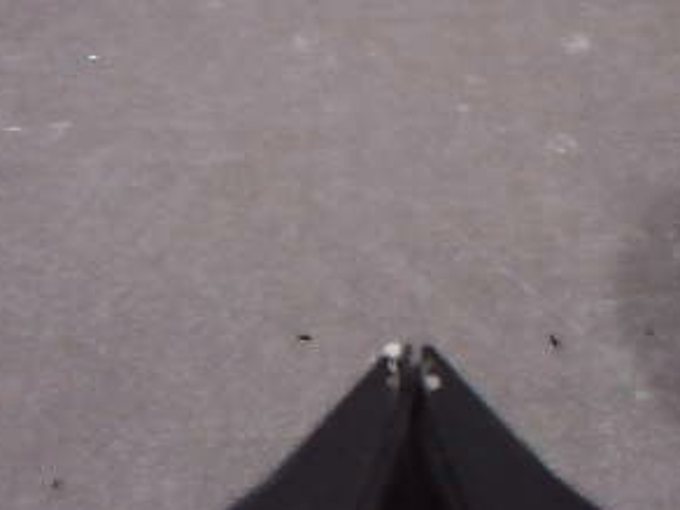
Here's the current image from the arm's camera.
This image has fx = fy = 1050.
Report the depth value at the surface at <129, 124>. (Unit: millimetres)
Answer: 415 mm
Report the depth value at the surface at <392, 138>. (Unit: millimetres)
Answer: 404 mm
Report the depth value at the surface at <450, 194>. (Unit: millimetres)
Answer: 374 mm
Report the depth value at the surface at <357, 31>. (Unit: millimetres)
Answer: 480 mm
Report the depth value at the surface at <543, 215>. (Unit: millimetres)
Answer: 364 mm
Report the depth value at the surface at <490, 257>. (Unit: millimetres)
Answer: 345 mm
